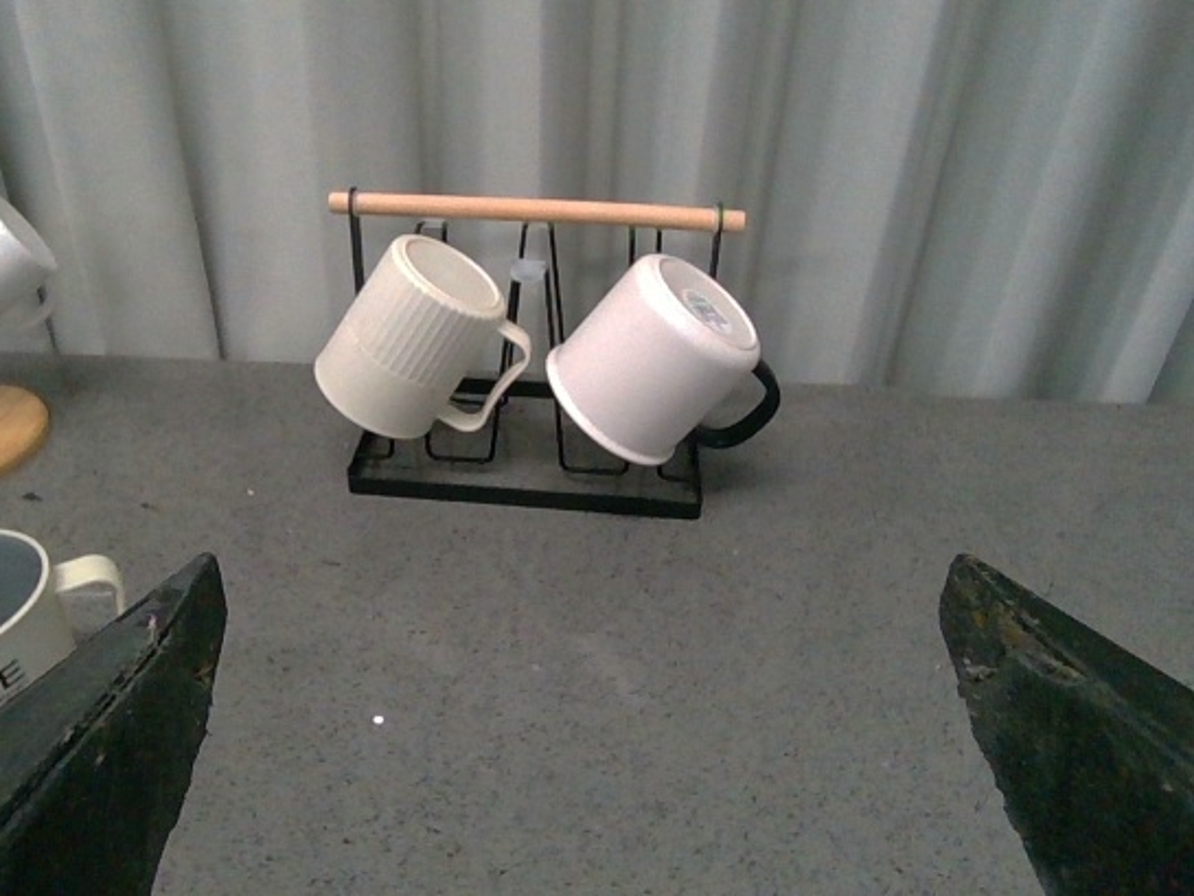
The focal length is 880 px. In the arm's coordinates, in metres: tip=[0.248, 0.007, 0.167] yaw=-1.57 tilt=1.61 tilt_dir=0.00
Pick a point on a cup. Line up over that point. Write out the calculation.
Cup: pixel (412, 336)
Going straight down, the gripper lands: below the picture
Error right in the picture ≈ -0.057 m
Error up in the picture ≈ 0.356 m
Picture right, in the arm's axes = (cos(yaw), sin(yaw)) = (cos(-1.57), sin(-1.57)) = (0.001, -1.000)
Picture up, in the arm's axes = (-sin(yaw), cos(yaw)) = (1.000, 0.001)
Move = error right · picture right + error up · picture up = -0.057 · (0.001, -1.000) + 0.356 · (1.000, 0.001) = (0.356, 0.057) m
Goal = tip + move = (0.248, 0.007) + (0.356, 0.057) = (0.604, 0.064) m
Length of the move = √(0.356² + 0.057²) = 0.361 m
Lined up to begin with (within 0.02 m)? 0.361 ≥ 0.02, so no
